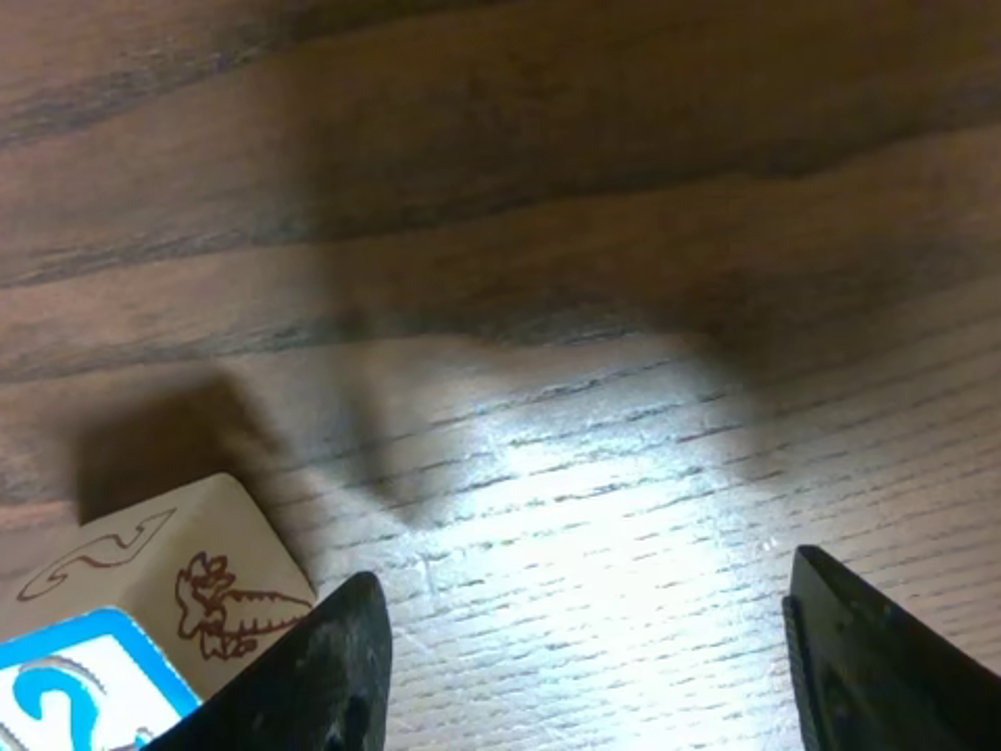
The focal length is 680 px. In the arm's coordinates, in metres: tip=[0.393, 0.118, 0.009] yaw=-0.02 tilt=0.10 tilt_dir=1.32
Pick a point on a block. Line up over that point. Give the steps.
Block: pixel (124, 633)
Where the gripper would land: (565, 546)
Gap right in the picture ~ -0.053 m
Gap up in the picture ~ 0.008 m, after correcting for the viewing angle (in raw pixels, the point is below the landing spot)
Picture right, in the arm's axes = (cos(yaw), sin(yaw)) = (cos(-0.02), sin(-0.02)) = (1.000, -0.020)
Picture up, in the arm's axes = (-sin(yaw), cos(yaw)) = (0.020, 1.000)
Move = gap right * picture right + gap up * picture up = -0.053 * (1.000, -0.020) + 0.008 * (0.020, 1.000) = (-0.053, 0.009) m
Target = tip + move = (0.393, 0.118) + (-0.053, 0.009) = (0.340, 0.127) m
Distance to move = sqrt((-0.053)**2 + 0.009**2) = 0.054 m
Lined up already (within 0.02 m)? 0.054 >= 0.02, so no
